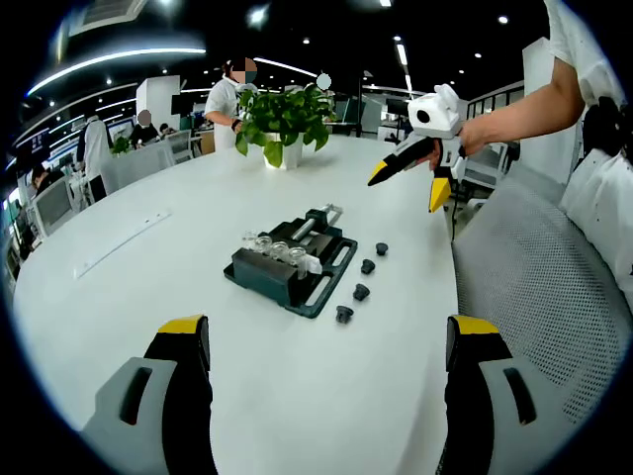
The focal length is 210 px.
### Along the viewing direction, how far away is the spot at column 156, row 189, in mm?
561 millimeters

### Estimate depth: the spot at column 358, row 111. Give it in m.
1.671 meters

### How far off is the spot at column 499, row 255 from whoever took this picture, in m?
0.219 meters

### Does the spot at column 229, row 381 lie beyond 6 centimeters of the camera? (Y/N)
Y

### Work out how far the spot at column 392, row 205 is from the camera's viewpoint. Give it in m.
0.472 meters

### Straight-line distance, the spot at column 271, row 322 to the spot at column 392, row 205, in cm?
37.7 centimeters

